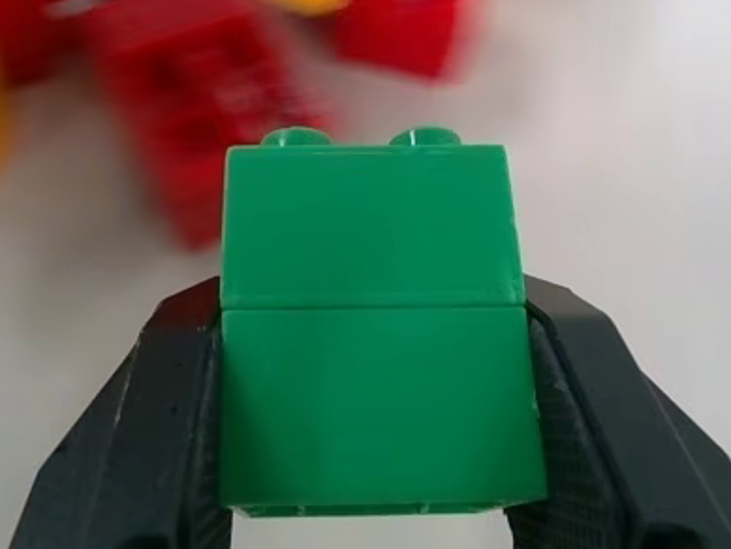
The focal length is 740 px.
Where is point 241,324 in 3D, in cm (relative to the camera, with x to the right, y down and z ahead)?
(-1.3, 0.5, 7.8)

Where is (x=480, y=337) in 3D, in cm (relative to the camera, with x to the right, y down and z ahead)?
(1.2, 0.6, 7.8)

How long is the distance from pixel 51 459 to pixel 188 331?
1.9 cm

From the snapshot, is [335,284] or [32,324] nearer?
[335,284]

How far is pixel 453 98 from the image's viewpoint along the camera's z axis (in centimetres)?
18.5

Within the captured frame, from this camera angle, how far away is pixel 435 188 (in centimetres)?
8.4

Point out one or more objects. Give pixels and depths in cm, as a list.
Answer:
- green block [371,339]: 7.8 cm

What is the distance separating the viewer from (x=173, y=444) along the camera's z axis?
2.47 inches

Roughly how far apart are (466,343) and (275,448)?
0.073ft

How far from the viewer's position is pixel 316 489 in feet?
0.241

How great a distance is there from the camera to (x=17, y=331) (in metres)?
0.139

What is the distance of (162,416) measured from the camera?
0.214ft

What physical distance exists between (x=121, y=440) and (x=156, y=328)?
1.6 centimetres

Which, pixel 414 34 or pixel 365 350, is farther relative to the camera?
pixel 414 34

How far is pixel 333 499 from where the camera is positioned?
7.3cm

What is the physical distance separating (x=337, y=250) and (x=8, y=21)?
0.106m

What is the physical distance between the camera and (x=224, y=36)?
14.2 centimetres

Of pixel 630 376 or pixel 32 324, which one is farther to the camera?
pixel 32 324
